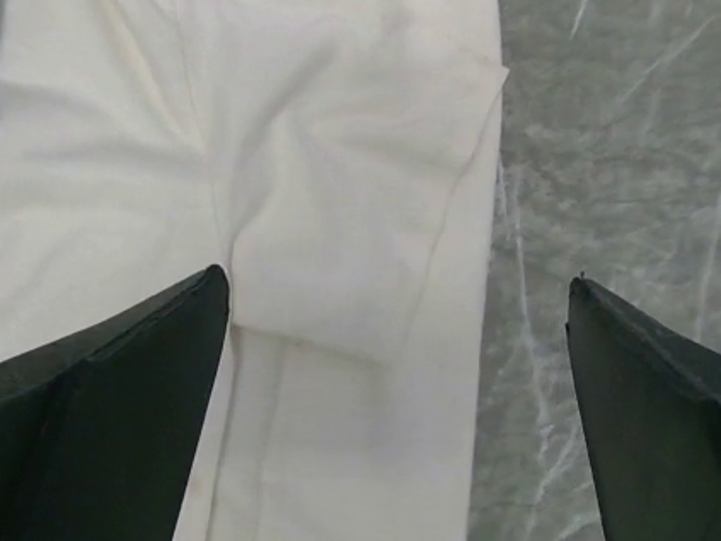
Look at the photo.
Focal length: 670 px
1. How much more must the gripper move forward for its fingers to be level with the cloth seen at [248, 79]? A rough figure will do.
180 millimeters
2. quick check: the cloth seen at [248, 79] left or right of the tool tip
left
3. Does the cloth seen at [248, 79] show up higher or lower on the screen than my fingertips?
higher
